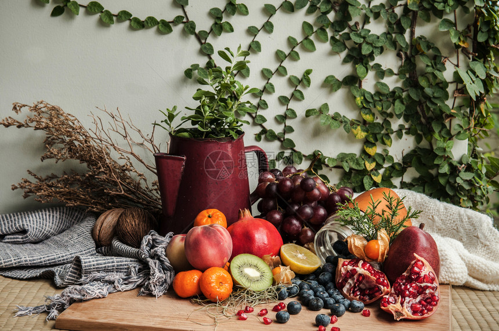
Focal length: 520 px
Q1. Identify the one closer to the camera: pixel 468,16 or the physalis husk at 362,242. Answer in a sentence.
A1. In the comparison between pixel 468,16 and the physalis husk at 362,242, the closer to the camera is the physalis husk at 362,242.

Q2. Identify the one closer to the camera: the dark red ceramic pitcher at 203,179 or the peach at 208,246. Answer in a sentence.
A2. In the comparison between the dark red ceramic pitcher at 203,179 and the peach at 208,246, the closer to the camera is the peach.

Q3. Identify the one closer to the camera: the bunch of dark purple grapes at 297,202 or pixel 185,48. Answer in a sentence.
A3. In the comparison between the bunch of dark purple grapes at 297,202 and pixel 185,48, the closer to the camera is the bunch of dark purple grapes at 297,202.

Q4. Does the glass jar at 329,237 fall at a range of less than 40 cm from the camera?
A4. no

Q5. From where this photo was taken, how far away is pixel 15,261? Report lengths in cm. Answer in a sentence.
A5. Pixel 15,261 has a depth from the camera of 83.9 cm.

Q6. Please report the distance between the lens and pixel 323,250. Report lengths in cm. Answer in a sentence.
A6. The depth of pixel 323,250 is 83.2 cm.

